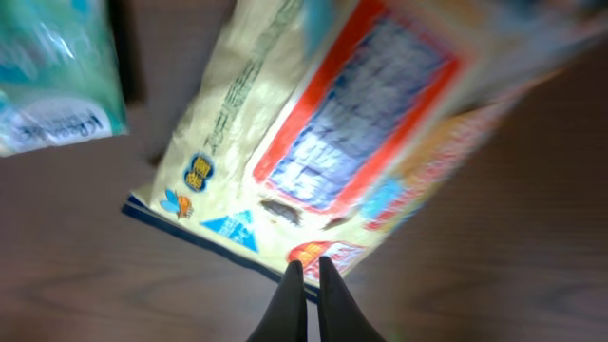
Guess how far the point at (85,88) is from the lens.
Answer:
12.7 cm or so.
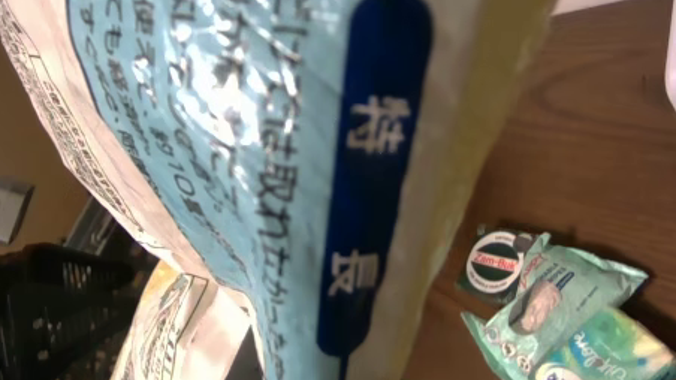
Guess how far the point at (492,305) is from the lens.
Answer:
44.2 cm or so.
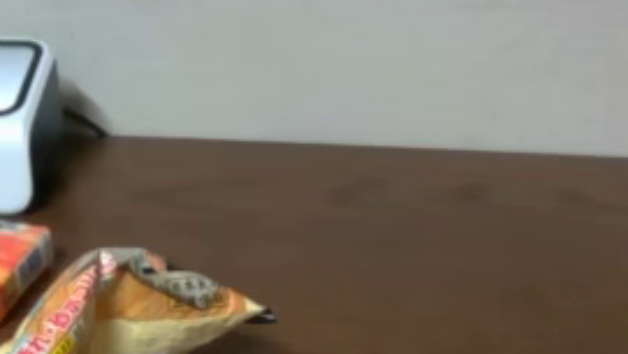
Guess how far the point at (195,167) is from the lens.
Answer:
56.9 cm or so.
